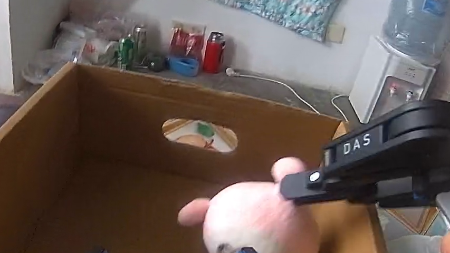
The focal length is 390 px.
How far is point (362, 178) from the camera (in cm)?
22.4
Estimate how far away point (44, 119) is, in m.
0.36
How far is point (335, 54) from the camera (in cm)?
180.5
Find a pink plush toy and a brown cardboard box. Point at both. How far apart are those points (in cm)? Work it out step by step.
Pink plush toy: pixel (248, 214), depth ≈ 28.9 cm
Brown cardboard box: pixel (82, 171), depth ≈ 45.1 cm
Gap in the image plane ≈ 16.5 cm
Depth gap = 45.1 − 28.9 = 16.2 cm
Distance = √(gap in the image plane² + depth gap²) = √(16.5² + 16.2²) = 23.1 cm
